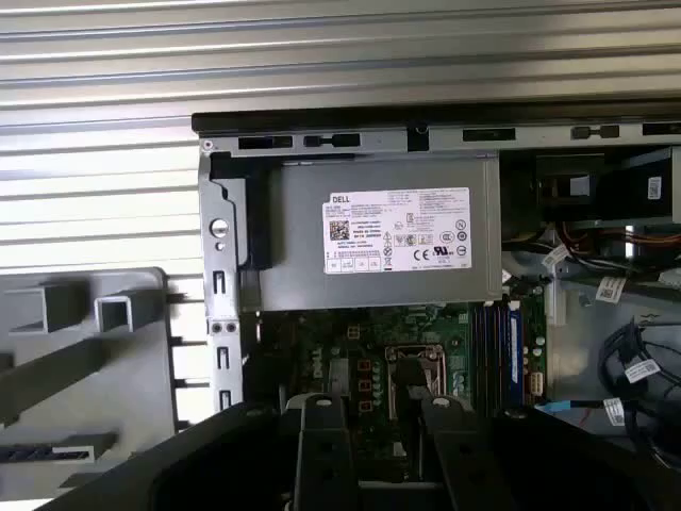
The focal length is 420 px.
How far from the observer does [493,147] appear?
0.697 feet

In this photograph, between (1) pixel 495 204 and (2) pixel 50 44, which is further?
(2) pixel 50 44

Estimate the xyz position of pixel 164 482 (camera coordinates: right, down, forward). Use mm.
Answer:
(-34, 43, 80)

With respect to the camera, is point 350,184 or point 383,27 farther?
point 383,27

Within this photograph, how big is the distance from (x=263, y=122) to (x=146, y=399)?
0.294 metres

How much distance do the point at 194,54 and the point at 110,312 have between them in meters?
0.232

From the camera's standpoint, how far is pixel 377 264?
223 millimetres

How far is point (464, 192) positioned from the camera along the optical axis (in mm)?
222

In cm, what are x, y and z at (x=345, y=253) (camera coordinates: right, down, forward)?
(0.2, -0.3, 22.3)

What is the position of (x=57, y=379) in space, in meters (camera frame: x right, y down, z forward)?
(-0.220, 0.093, 0.323)

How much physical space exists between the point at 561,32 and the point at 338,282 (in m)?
0.317

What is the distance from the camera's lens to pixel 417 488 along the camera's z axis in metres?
0.083

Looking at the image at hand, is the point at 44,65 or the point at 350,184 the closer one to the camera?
the point at 350,184

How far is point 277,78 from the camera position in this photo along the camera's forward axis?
36.6 centimetres

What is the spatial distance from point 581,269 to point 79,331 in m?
0.450

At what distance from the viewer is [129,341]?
0.376 m

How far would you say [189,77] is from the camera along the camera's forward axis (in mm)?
367

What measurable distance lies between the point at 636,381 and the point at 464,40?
0.334m

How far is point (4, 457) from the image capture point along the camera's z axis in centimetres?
36.8

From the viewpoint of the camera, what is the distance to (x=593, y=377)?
0.388 metres

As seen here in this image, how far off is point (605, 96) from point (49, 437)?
585 millimetres
